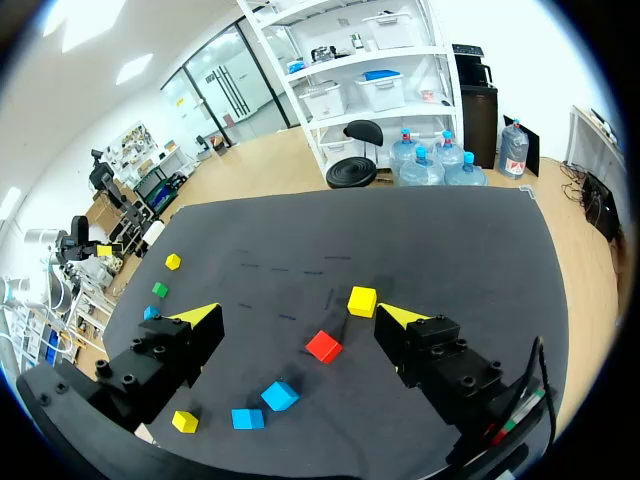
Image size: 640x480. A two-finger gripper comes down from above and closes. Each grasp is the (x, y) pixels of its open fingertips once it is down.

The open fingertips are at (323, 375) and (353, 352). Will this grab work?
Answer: No

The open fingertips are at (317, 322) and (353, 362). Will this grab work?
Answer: Yes

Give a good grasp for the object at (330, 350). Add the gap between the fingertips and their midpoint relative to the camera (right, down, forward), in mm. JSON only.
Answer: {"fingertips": [[313, 363], [340, 334]], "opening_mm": 52, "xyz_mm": [26, 149, 242]}

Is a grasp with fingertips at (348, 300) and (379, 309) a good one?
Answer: Yes

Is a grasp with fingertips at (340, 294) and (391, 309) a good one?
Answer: Yes

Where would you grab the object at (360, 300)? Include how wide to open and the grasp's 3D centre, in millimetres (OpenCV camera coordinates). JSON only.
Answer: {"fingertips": [[346, 301], [382, 308]], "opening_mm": 53, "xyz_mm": [78, 97, 266]}

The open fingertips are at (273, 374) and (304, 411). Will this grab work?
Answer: Yes

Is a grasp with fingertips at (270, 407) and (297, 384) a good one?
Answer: Yes

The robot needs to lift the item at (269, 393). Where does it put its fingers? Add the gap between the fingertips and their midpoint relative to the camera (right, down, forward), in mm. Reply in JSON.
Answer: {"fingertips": [[267, 378], [308, 410]], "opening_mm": 75, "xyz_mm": [-26, 208, 214]}

